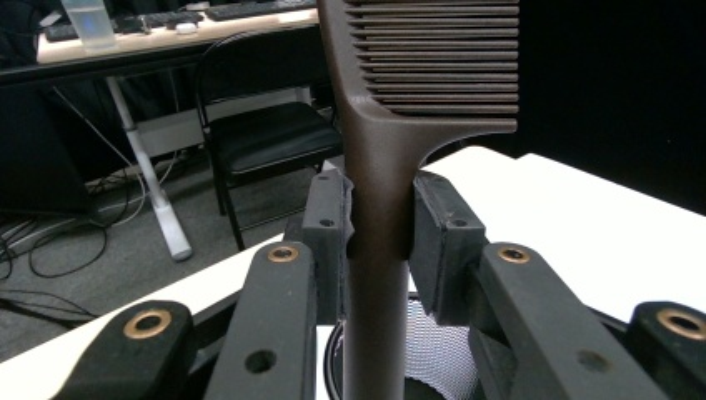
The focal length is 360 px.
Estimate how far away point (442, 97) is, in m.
0.09
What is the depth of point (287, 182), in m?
1.68
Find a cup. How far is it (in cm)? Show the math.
Pixel: (94, 27)
Edges: (75, 28), (106, 17)
Size in pixels = √((106 - 75)² + (28 - 17)²) = 33 px
Real size ≈ 7.9 cm
Depth = focal length × real size / size in pixels = 360 × 7.9 / 33 = 86.2 cm
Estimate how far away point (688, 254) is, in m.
0.37
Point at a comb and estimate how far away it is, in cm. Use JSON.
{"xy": [422, 54], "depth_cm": 8.3}
